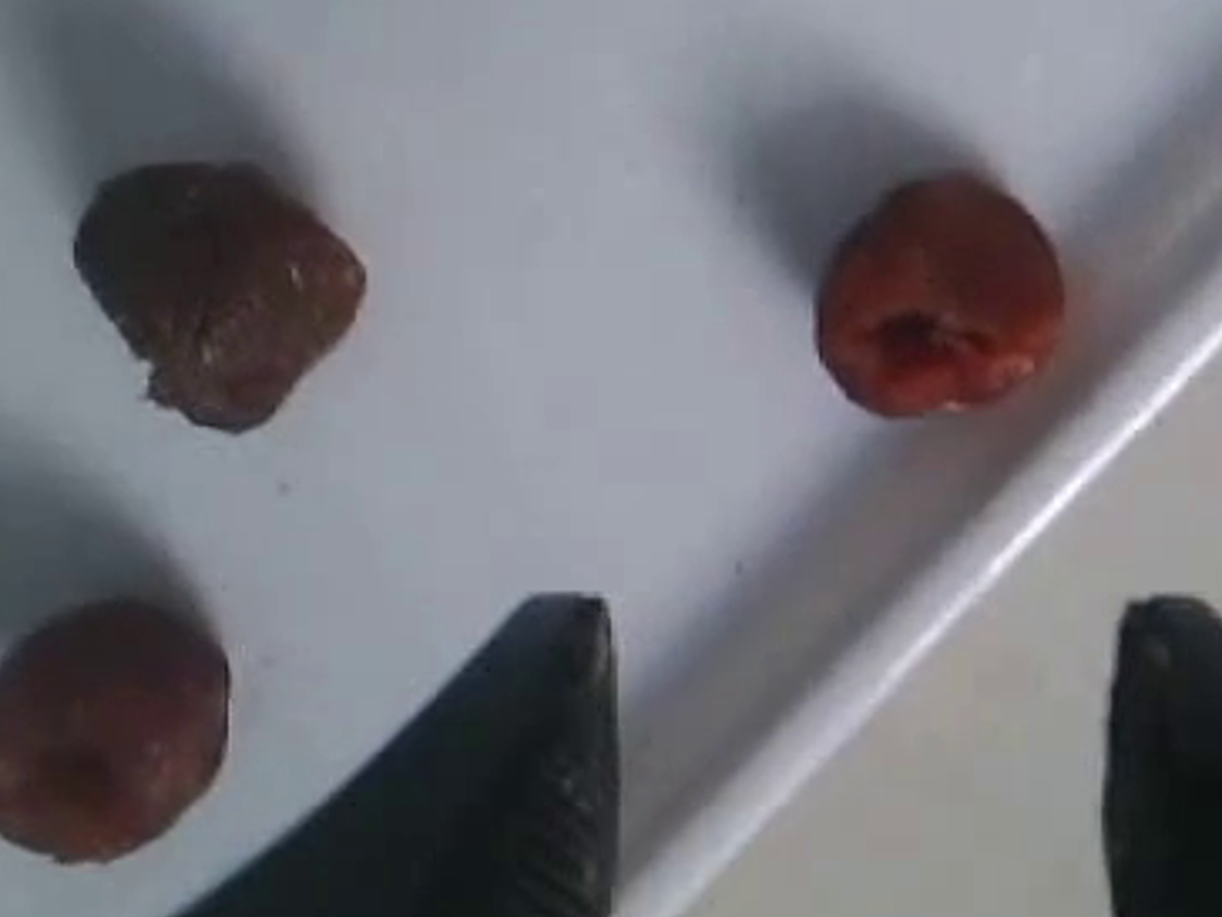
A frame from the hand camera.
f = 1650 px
Operator: Width of the date please. Round it.
Robot: I'd put it at 3cm.
Operator: how far away is the date from the camera in this shot
Round it.
Robot: Maybe 17cm.
